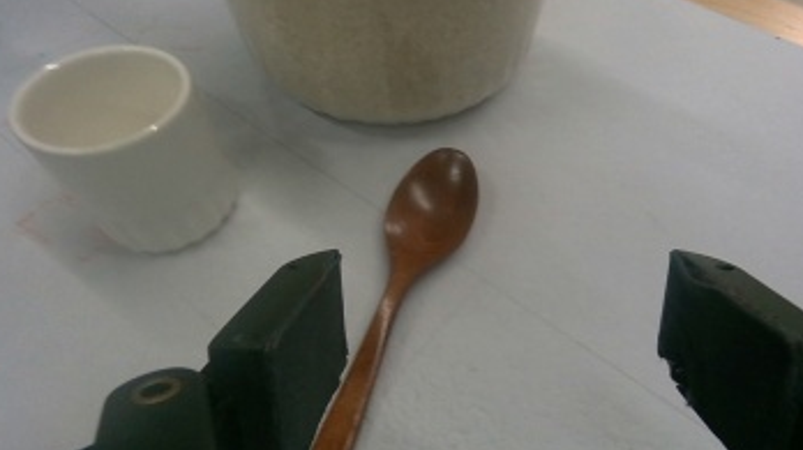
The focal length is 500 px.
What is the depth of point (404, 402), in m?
0.200
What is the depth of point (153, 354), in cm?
20.7
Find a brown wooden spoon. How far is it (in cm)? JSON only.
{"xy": [402, 266], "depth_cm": 22.5}
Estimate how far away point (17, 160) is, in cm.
26.0
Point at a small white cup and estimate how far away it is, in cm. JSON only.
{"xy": [125, 141], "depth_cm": 17.9}
